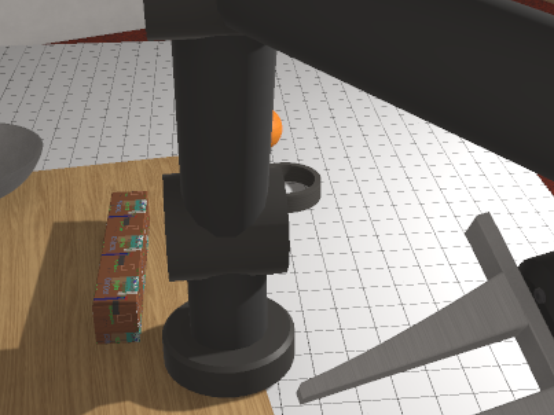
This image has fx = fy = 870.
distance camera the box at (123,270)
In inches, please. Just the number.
34.4

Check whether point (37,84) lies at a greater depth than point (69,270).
yes

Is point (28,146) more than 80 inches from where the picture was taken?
no

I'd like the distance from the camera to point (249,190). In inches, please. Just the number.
26.4

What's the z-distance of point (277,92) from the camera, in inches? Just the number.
55.3

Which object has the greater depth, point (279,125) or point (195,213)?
point (279,125)

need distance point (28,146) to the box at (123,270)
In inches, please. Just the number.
13.7

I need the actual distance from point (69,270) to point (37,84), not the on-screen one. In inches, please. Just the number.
23.0

